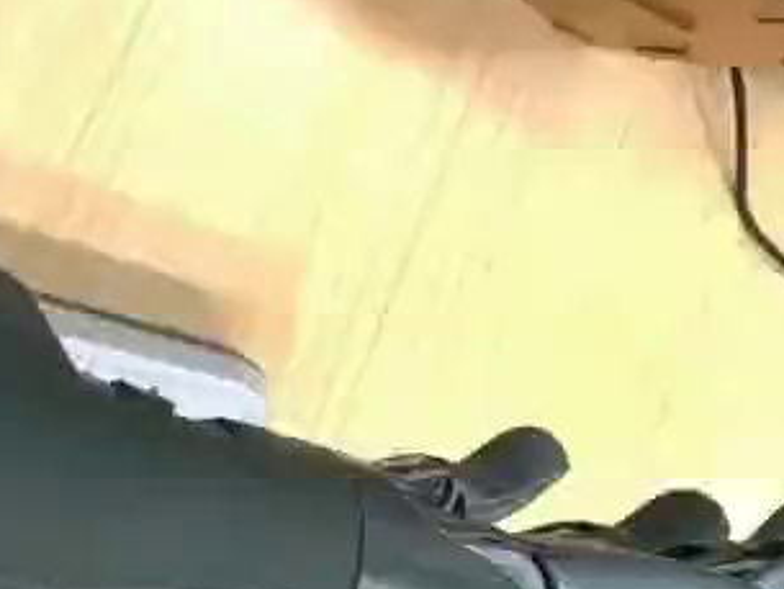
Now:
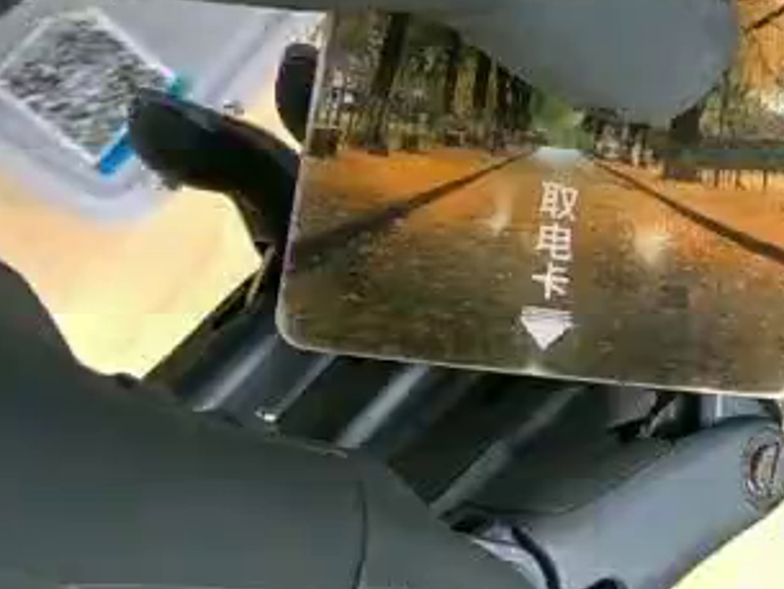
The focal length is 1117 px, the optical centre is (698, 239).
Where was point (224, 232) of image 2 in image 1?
out of view
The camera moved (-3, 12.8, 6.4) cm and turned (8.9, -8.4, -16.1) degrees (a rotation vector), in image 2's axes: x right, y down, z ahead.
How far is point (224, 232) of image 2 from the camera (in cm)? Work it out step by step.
In image 1: out of view, so can't triangulate
Depth by eye: about 23.7 cm
